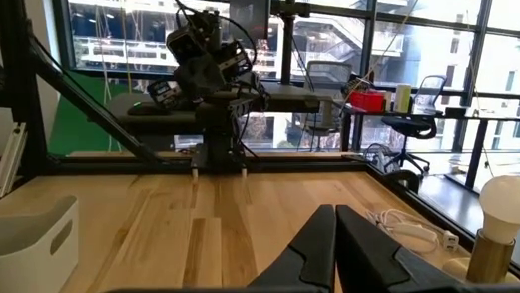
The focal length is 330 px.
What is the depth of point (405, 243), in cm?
48.1
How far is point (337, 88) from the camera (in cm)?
345.4
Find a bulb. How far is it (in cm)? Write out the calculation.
Pixel: (508, 199)
Edges: (507, 175), (513, 239)
Size in the image = √((513 − 507)² + (239 − 175)²) = 64 px
True size ≈ 7.0 cm
Depth = focal length × true size ÷ size in the image = 330 × 7.0 ÷ 64 = 36.1 cm
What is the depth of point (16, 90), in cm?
60.1
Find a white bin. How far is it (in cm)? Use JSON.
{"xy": [34, 261], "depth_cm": 29.0}
